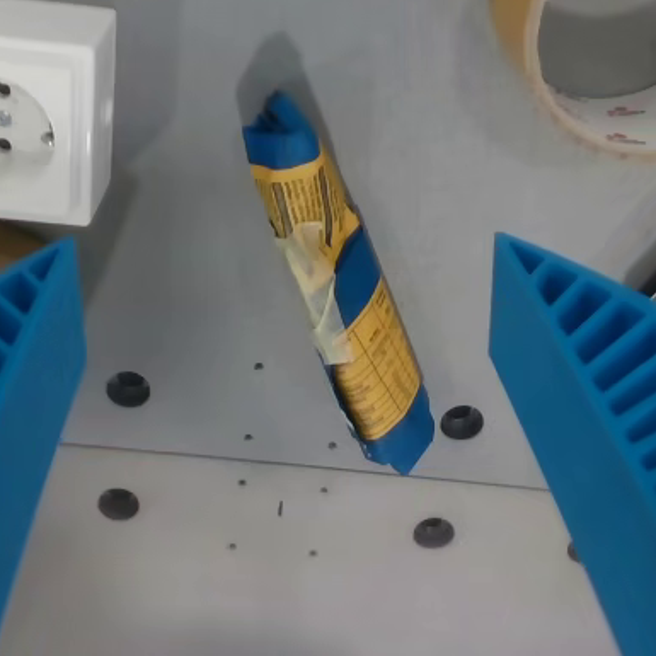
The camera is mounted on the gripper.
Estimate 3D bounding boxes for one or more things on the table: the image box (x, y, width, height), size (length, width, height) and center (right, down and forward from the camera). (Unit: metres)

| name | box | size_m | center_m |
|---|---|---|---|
| blue and yellow wrapper | [244, 94, 190, 380] | [0.149, 0.030, 0.036] | [0.006, -0.015, 0.383] |

